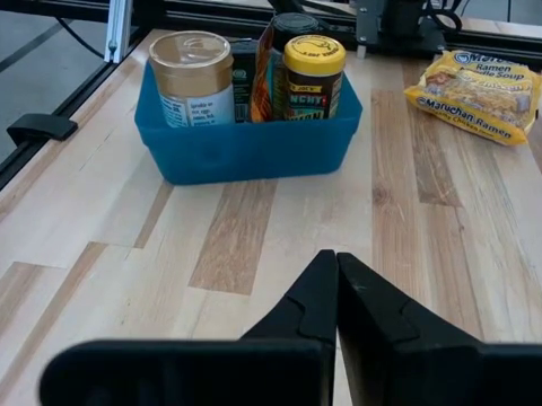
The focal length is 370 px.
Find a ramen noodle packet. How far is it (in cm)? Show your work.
Position in the image: (477, 89)
Edges: (425, 72), (535, 113)
Span in pixels = sqrt((535 - 425)^2 + (113 - 72)^2) = 117 px
True span ≈ 12.6 cm
Distance from the camera = focal length * true span / span in pixels = 370 * 12.6 / 117 = 39.8 cm
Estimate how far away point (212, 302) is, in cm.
25.6
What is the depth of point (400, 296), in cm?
7.5
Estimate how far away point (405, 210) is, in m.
0.327
